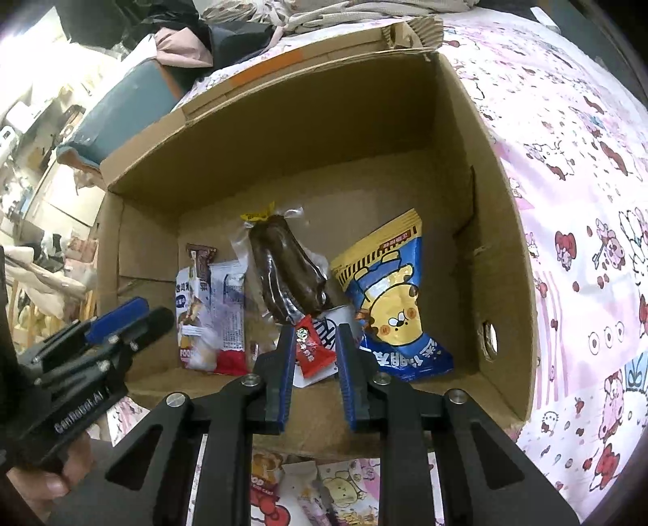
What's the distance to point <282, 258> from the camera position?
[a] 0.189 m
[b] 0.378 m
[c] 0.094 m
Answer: a
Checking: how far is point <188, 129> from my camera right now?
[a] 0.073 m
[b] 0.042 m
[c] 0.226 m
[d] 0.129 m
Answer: d
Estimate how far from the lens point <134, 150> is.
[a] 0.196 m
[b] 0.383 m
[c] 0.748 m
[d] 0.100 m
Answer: a
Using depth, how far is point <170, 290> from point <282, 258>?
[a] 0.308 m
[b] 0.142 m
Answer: b
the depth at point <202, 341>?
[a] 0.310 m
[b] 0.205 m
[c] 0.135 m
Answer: b
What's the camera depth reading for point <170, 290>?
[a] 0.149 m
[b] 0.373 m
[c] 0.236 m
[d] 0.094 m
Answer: c
